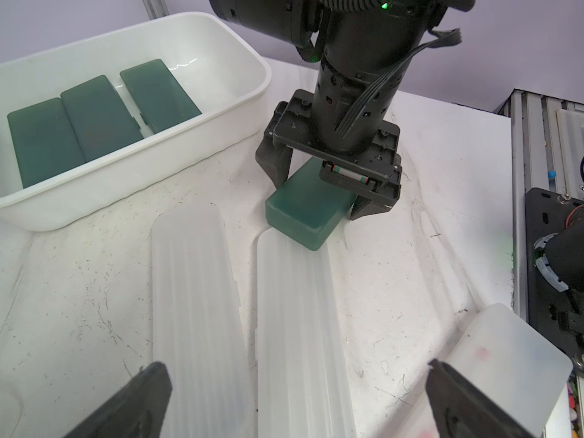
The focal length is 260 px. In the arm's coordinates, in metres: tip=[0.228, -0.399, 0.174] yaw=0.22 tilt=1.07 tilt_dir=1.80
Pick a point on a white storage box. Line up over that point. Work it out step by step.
White storage box: at (106, 161)
Where the gripper would land: (305, 401)
Gap right in the image ≈ -0.198 m
Gap up in the image ≈ 0.189 m
Image right, in the arm's axes = (cos(yaw), sin(yaw)) = (cos(0.22), sin(0.22)) = (0.976, 0.218)
Image up, in the arm's axes = (-sin(yaw), cos(yaw)) = (-0.218, 0.976)
Move = gap right × image right + gap up × image up = -0.198 × (0.976, 0.218) + 0.189 × (-0.218, 0.976) = (-0.234, 0.141) m
New position = tip + move = (0.228, -0.399) + (-0.234, 0.141) = (-0.006, -0.258) m
Distance to move = √((-0.234)² + 0.141²) = 0.273 m
Already lined up (within 0.02 m)? 0.273 ≥ 0.02, so no
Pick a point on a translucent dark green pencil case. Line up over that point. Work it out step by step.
Translucent dark green pencil case: at (299, 209)
Where the gripper would land: (305, 401)
Gap right in the image ≈ -0.005 m
Gap up in the image ≈ 0.153 m
Image right, in the arm's axes = (cos(yaw), sin(yaw)) = (cos(0.22), sin(0.22)) = (0.976, 0.218)
Image up, in the arm's axes = (-sin(yaw), cos(yaw)) = (-0.218, 0.976)
Move = gap right × image right + gap up × image up = -0.005 × (0.976, 0.218) + 0.153 × (-0.218, 0.976) = (-0.038, 0.148) m
New position = tip + move = (0.228, -0.399) + (-0.038, 0.148) = (0.190, -0.251) m
Distance to move = √((-0.038)² + 0.148²) = 0.153 m
Already lined up (within 0.02 m)? 0.153 ≥ 0.02, so no
